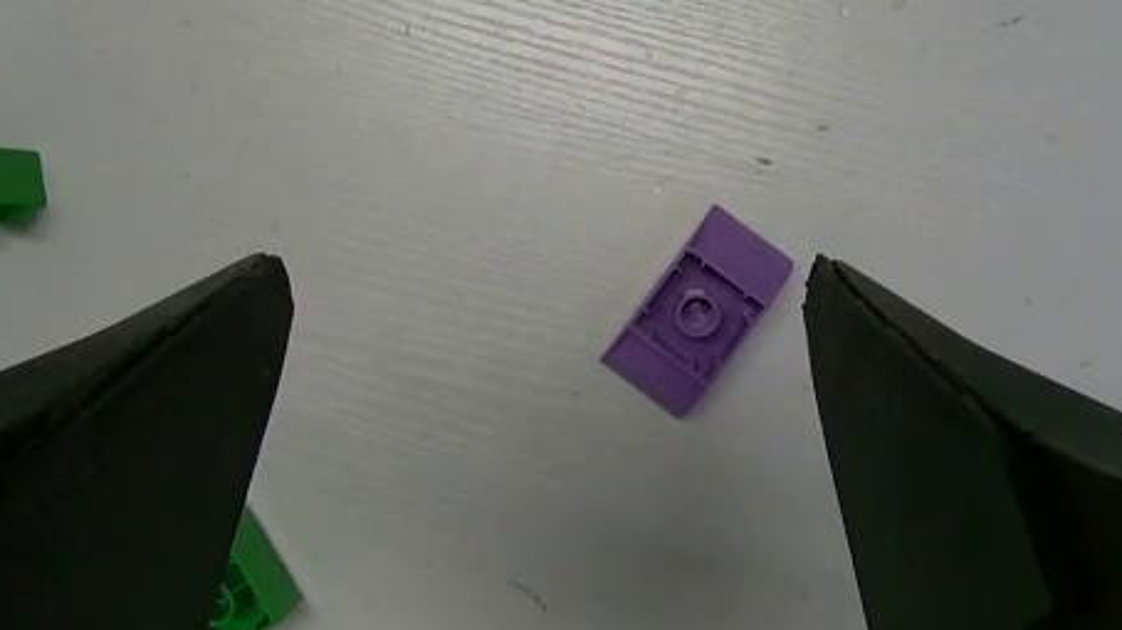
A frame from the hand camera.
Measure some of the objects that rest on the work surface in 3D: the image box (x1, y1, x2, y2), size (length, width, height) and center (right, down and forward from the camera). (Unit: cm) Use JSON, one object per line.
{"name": "purple toy brick", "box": [603, 205, 793, 418], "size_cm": [6.1, 3.1, 2.0], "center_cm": [4.3, -0.1, 30.9]}

